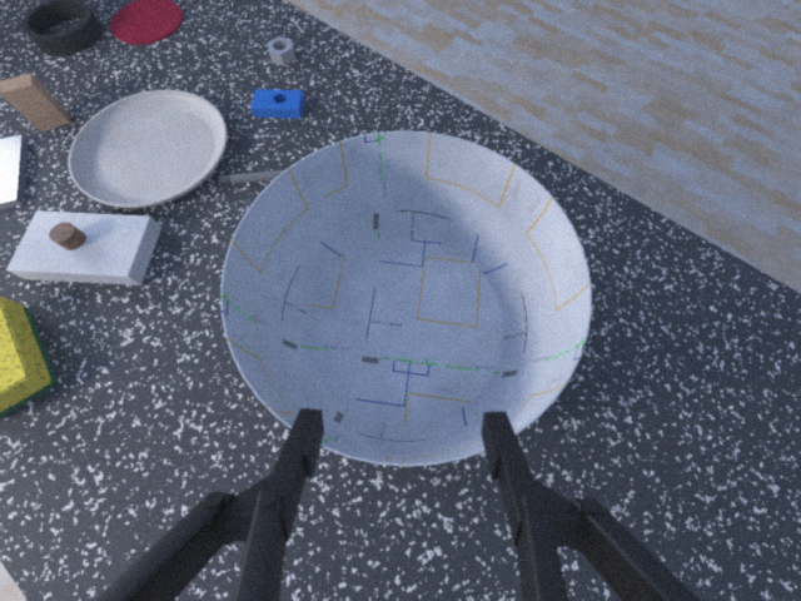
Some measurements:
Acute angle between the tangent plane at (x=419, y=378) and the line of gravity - 90°
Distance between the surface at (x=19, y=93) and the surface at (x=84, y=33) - 163 mm
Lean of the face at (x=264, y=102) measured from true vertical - 89°
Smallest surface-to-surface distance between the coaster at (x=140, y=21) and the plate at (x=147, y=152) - 122 mm
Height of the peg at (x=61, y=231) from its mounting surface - 16 mm
